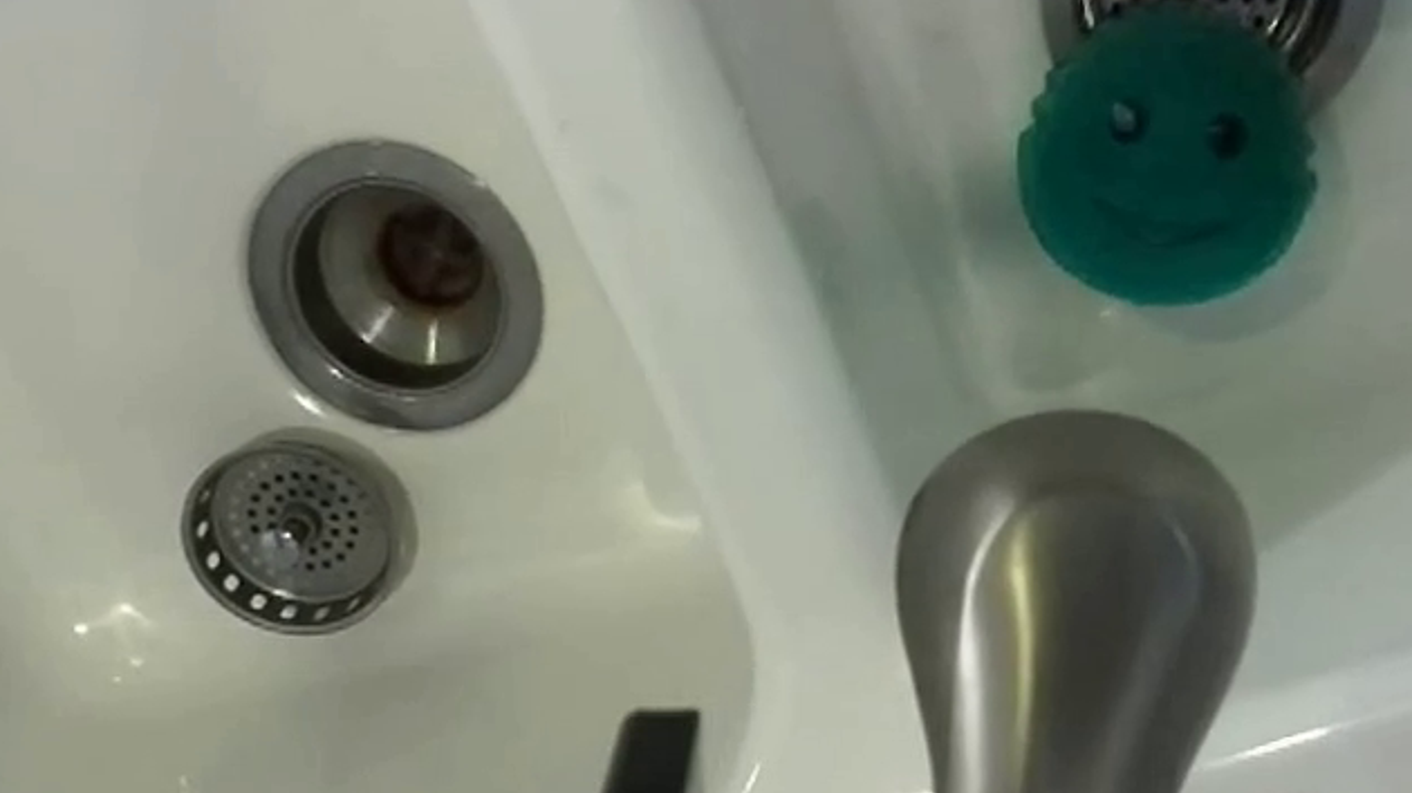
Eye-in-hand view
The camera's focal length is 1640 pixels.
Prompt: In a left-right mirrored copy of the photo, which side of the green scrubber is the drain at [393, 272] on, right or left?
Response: Right

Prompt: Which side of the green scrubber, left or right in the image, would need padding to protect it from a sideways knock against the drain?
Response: Left

